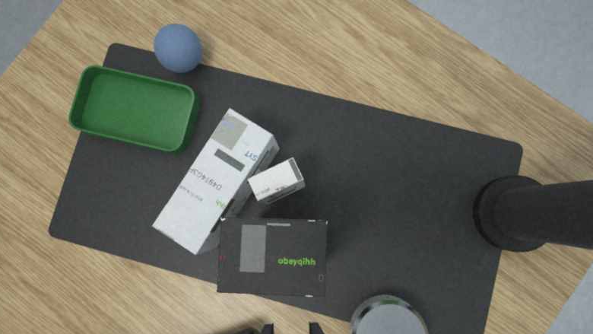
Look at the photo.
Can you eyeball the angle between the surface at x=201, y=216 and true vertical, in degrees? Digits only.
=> 90
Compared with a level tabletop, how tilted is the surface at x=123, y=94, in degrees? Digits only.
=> 0
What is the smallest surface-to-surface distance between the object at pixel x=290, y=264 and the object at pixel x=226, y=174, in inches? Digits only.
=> 1
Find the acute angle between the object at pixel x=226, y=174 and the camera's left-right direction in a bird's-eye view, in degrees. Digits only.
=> 58
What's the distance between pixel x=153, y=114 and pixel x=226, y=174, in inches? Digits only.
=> 6
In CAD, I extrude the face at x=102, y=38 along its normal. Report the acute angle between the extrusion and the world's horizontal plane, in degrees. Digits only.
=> 90
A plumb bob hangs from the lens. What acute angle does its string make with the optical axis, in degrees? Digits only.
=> 9
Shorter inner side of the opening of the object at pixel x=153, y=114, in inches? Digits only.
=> 3
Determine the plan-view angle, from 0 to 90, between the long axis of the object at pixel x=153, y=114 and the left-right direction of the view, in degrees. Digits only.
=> 14
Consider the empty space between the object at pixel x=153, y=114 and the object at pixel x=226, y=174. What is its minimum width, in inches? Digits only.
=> 2
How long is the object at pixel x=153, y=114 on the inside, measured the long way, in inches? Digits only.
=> 6
